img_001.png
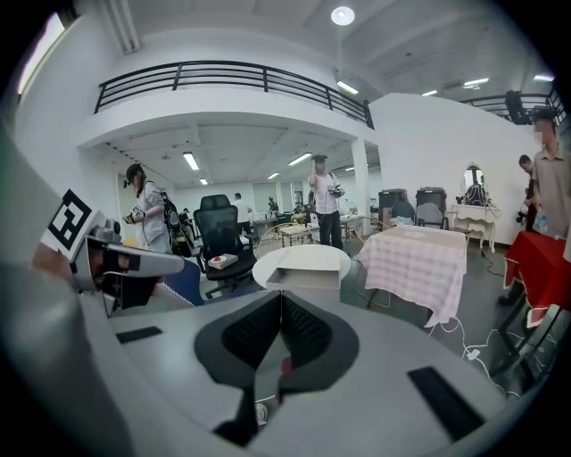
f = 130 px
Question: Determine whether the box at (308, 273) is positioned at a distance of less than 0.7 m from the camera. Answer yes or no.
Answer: Yes.

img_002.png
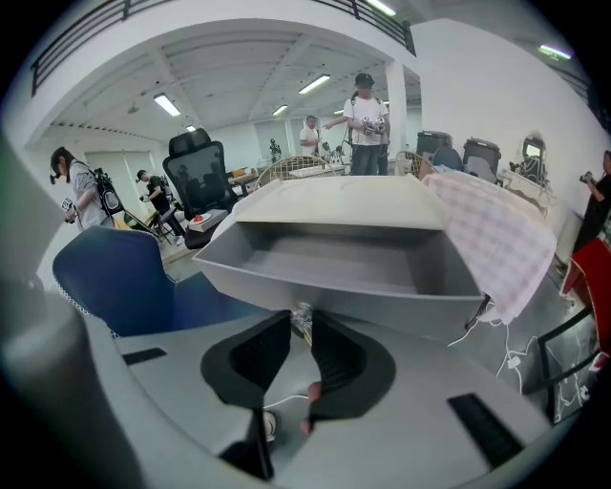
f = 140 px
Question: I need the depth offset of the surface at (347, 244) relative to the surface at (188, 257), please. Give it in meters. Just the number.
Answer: -1.47

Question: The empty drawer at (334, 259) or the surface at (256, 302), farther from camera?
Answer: empty drawer at (334, 259)

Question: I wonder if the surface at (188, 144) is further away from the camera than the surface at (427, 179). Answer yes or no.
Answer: Yes.

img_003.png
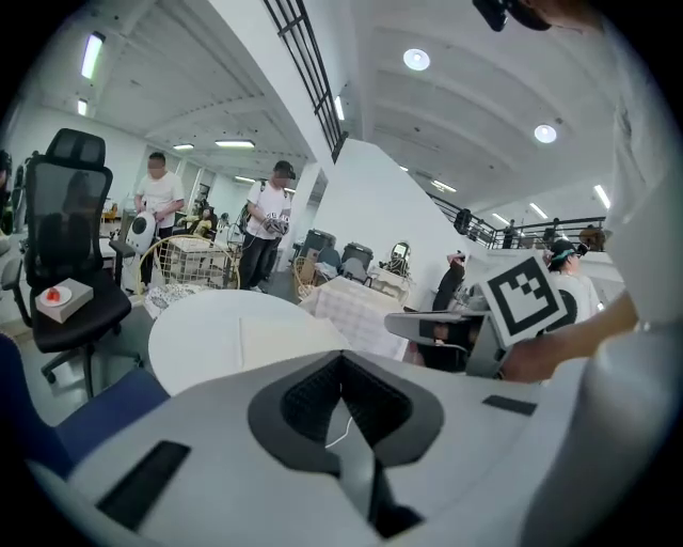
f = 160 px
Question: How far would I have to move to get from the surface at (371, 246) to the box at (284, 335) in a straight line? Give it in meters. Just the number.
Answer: 3.55

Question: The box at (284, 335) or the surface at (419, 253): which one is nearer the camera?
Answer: box at (284, 335)

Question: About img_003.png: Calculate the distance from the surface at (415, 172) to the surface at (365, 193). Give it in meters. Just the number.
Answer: 4.99

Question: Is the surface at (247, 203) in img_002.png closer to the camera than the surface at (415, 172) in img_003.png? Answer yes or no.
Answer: Yes.

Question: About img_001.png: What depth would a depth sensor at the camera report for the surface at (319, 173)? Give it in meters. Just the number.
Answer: 1.79

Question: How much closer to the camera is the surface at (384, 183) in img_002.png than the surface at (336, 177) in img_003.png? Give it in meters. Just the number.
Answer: 3.50

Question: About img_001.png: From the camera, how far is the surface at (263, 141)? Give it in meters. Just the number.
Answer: 3.07

